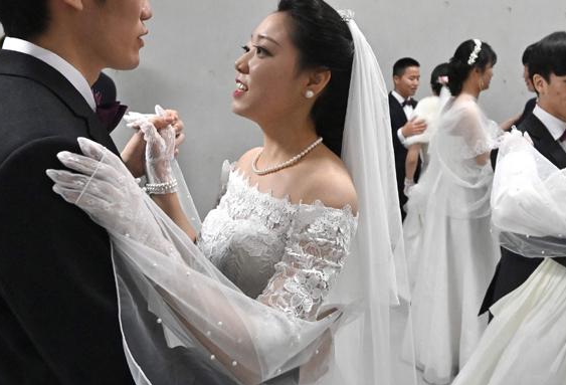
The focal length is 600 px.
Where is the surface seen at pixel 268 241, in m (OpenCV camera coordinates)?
(-0.03, 0.11, 1.32)

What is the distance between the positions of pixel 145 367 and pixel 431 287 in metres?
2.54

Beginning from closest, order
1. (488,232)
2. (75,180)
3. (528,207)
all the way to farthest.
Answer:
1. (75,180)
2. (528,207)
3. (488,232)

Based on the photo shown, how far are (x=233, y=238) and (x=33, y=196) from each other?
0.70 metres

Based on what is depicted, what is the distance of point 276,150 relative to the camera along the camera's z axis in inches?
59.2

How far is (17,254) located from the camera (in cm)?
68

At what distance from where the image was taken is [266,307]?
1.02m

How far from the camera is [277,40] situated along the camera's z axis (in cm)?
140

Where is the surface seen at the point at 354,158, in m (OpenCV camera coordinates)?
(0.17, -0.08, 1.44)

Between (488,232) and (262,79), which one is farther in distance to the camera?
(488,232)

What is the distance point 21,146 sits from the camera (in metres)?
0.68

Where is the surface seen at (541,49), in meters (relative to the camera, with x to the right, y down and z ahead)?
(1.01, -0.56, 2.36)

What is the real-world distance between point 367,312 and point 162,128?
0.65 metres

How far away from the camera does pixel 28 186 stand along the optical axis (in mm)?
674

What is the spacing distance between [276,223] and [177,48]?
270 centimetres

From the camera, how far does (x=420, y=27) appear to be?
4525 mm

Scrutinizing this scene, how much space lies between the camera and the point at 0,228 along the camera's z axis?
67 centimetres

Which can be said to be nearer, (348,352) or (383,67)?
(348,352)

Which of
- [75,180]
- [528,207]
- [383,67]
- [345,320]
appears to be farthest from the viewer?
[383,67]

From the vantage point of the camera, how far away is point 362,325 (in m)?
1.48

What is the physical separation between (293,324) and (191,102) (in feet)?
9.77

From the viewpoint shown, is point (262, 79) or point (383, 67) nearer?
point (262, 79)

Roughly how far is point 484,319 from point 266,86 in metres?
2.10
